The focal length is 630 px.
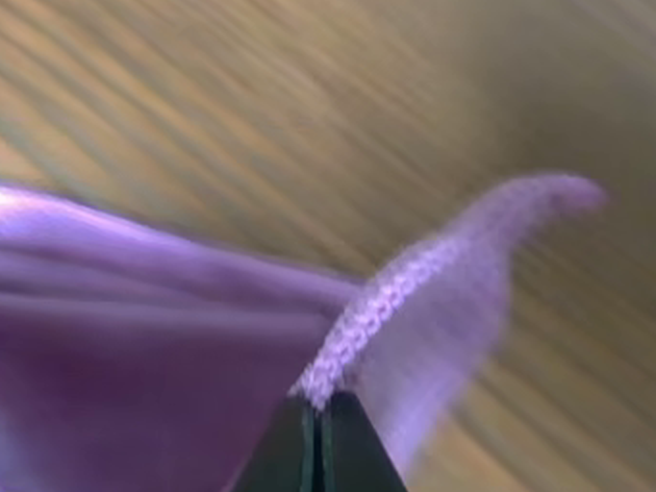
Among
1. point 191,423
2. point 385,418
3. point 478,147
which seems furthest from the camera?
point 478,147

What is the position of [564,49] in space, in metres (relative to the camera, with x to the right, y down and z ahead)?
(0.099, -0.083, 0.260)

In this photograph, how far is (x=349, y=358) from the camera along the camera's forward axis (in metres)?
0.224

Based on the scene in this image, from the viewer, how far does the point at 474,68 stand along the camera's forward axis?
25.2 cm

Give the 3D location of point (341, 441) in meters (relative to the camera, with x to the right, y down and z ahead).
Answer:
(0.002, 0.024, 0.077)

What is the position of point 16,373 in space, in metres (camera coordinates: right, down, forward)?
(-0.098, 0.040, 0.194)

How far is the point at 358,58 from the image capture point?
243 mm

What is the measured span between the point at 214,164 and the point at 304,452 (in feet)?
0.548

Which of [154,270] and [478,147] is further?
[478,147]

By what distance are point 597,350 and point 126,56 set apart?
0.212 meters

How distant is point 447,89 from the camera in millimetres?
248

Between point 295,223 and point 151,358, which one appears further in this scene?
point 295,223

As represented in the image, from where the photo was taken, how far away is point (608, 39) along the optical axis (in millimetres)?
264

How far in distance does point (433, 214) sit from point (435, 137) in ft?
0.101

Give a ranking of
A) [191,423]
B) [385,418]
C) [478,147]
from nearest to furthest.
[191,423], [385,418], [478,147]

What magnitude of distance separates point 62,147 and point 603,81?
217 millimetres

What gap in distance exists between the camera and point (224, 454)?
20.5cm

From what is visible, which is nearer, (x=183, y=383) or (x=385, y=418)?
(x=183, y=383)

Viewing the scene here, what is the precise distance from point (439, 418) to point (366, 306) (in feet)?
0.159

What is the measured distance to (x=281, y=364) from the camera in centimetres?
21.7

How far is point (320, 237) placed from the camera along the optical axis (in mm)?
232

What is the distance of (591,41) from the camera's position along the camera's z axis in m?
0.263

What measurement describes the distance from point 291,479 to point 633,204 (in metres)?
0.232
